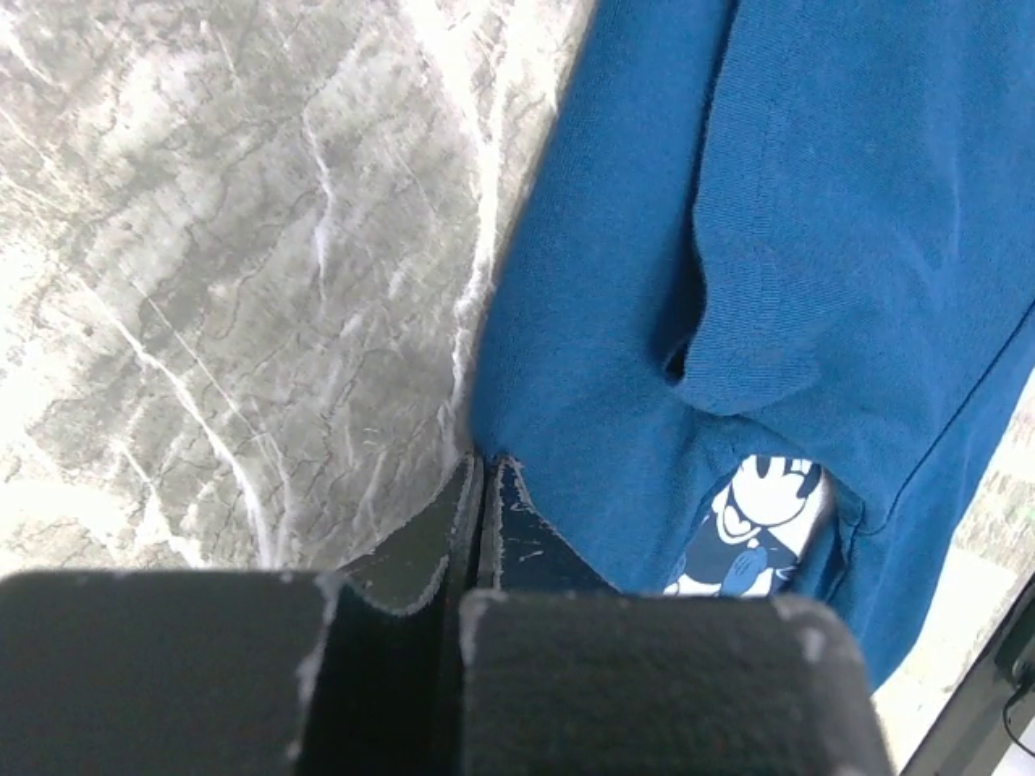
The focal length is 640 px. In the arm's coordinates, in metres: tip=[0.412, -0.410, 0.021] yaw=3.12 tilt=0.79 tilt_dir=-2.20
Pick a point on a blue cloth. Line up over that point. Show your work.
Blue cloth: pixel (770, 257)
Where the gripper would land: (489, 466)
Error right in the image: about 0.073 m
Error up in the image: about 0.049 m
Image right, in the arm's axes = (cos(yaw), sin(yaw)) = (cos(3.12), sin(3.12)) = (-1.000, 0.022)
Image up, in the arm's axes = (-sin(yaw), cos(yaw)) = (-0.022, -1.000)
Move = error right * image right + error up * image up = 0.073 * (-1.000, 0.022) + 0.049 * (-0.022, -1.000) = (-0.074, -0.047) m
Target = tip + move = (0.412, -0.410) + (-0.074, -0.047) = (0.338, -0.457) m
Length of the move = sqrt((-0.074)^2 + (-0.047)^2) = 0.088 m
Lined up before the move (within 0.02 m)? 0.088 >= 0.02, so no
